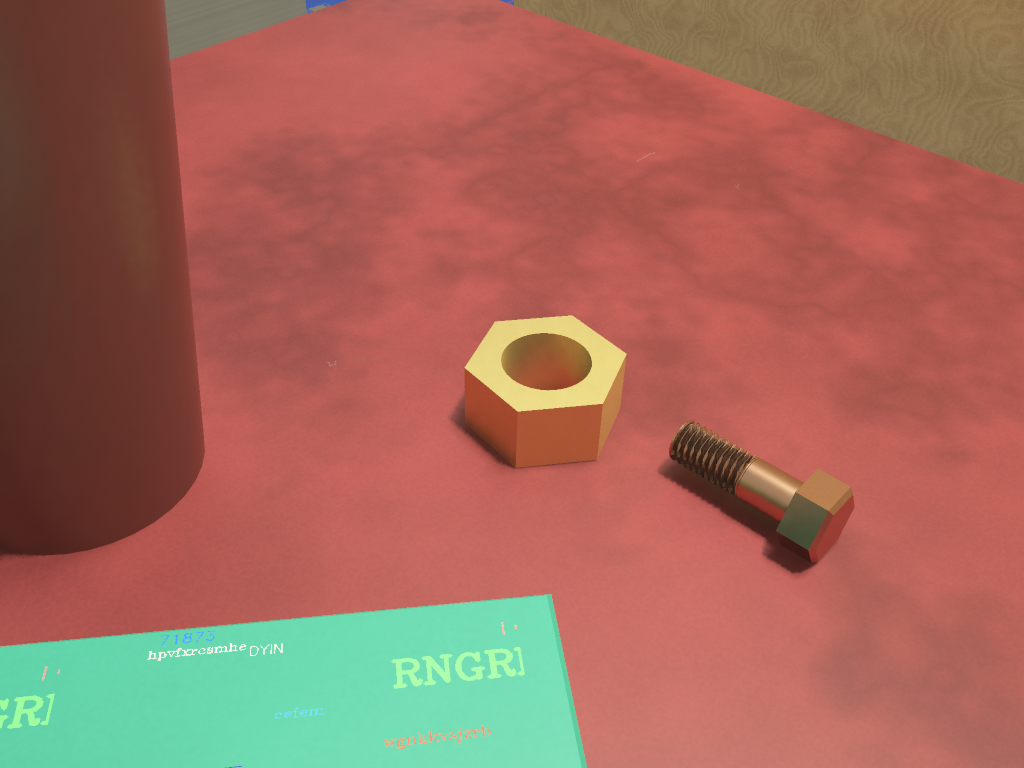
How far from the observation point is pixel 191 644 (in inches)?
5.48

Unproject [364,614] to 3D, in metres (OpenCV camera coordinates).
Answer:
(-0.020, 0.032, 0.144)

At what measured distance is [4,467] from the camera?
18.9 cm

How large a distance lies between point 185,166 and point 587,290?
5.53 inches

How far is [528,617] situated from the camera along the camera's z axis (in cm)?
14.4

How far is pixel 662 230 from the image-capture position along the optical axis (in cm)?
30.9

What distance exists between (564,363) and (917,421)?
85mm

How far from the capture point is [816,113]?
1.220 ft

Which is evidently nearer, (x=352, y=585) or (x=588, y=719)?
(x=588, y=719)

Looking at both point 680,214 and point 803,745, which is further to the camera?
point 680,214

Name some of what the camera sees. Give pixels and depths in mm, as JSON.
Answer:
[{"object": "bolt", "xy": [770, 490], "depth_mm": 212}]

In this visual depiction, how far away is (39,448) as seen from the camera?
0.615 ft

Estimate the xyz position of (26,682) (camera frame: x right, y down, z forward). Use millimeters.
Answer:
(-63, 38, 134)

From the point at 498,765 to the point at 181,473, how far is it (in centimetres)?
11.6

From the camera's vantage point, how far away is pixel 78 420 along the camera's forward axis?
18.7 centimetres

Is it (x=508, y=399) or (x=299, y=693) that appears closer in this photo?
(x=299, y=693)

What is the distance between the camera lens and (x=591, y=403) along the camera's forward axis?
222 mm

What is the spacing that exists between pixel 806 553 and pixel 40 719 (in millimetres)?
141
